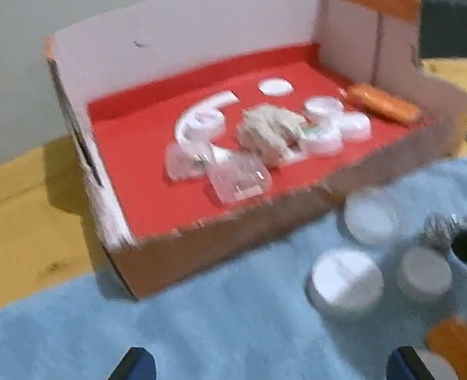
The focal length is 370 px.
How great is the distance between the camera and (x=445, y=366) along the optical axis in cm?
13.2

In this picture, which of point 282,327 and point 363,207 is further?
point 363,207

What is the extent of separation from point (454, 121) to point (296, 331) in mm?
183

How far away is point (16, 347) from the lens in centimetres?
17.2

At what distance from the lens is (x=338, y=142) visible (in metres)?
0.25

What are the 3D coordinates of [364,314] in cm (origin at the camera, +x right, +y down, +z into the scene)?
(6.5, 6.0, 16.3)

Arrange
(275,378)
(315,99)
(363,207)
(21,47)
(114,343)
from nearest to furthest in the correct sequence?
(275,378)
(114,343)
(363,207)
(315,99)
(21,47)

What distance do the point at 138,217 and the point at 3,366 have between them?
127 mm

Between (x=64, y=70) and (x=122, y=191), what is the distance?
127mm

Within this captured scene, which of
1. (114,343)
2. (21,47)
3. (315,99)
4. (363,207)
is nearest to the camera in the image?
(114,343)

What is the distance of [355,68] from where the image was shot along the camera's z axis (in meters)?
0.35

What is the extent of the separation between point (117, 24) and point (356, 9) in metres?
0.22

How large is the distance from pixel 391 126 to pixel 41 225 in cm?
28.6

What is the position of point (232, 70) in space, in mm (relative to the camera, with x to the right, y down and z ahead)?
(-3, -122, 356)

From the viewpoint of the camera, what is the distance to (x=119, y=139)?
0.994 feet

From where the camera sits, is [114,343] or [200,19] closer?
[114,343]

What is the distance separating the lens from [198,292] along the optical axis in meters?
0.19

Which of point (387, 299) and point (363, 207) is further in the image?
point (363, 207)

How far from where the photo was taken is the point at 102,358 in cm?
16.4

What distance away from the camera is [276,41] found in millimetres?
358

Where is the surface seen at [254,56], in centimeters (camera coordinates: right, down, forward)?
(1.9, -13.9, 35.7)

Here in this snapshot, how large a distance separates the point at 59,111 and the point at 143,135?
3.150 ft

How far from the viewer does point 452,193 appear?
22.4 cm
